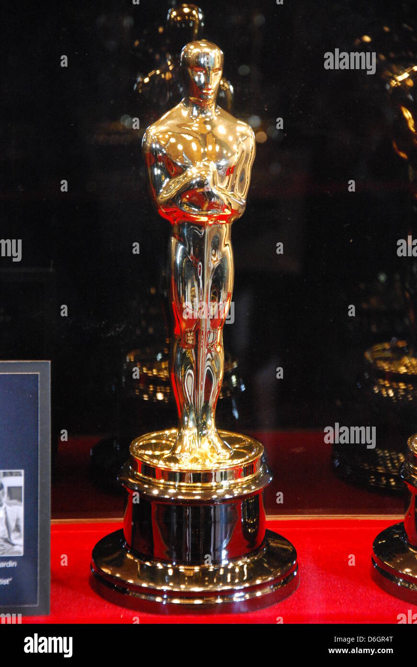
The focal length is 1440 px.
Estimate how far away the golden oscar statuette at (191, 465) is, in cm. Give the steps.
Edge pixels: (199, 39), (199, 610)
Real size ≈ 35.4 cm
Size in pixels = 610 − 39 = 571 px
Distance = focal length × real size / size in pixels = 1440 × 35.4 / 571 = 89.3 cm
